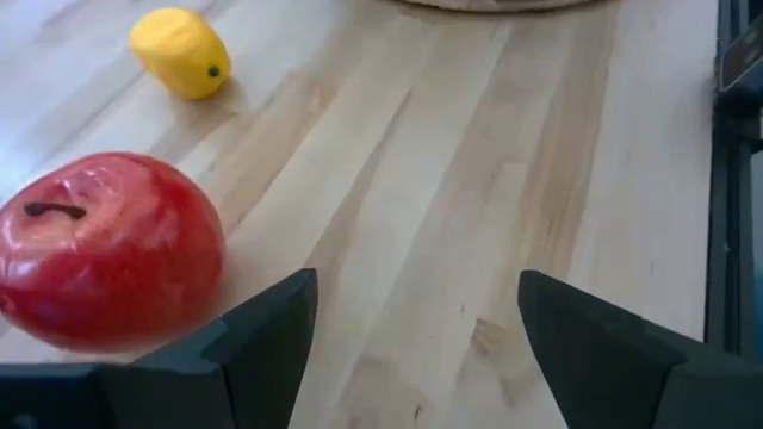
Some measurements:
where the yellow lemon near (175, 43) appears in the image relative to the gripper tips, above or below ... above
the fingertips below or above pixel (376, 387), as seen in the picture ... above
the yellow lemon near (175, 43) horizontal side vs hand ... left
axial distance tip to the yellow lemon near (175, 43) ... 0.141 meters
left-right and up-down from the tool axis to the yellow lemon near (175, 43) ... 0.129 meters to the left, 0.075 meters up
